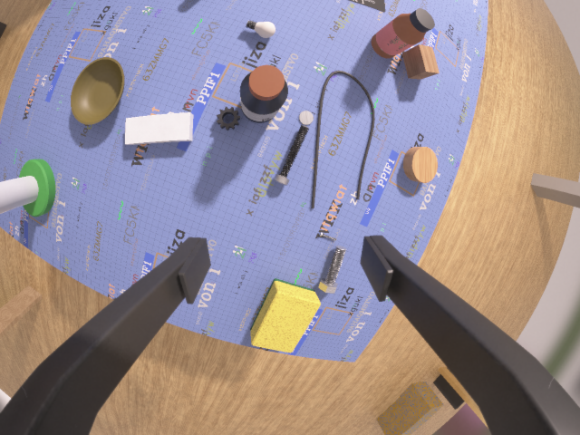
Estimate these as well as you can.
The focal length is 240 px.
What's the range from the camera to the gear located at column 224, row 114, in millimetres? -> Close to 256 millimetres.
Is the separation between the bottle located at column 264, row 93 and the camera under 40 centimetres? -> yes
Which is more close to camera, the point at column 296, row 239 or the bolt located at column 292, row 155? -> I'd say the bolt located at column 292, row 155.
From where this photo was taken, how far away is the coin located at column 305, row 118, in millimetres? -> About 281 millimetres from the camera.
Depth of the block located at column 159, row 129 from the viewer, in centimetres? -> Maybe 23.6 centimetres.
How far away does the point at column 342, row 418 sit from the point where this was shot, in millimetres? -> Estimated at 1537 millimetres.
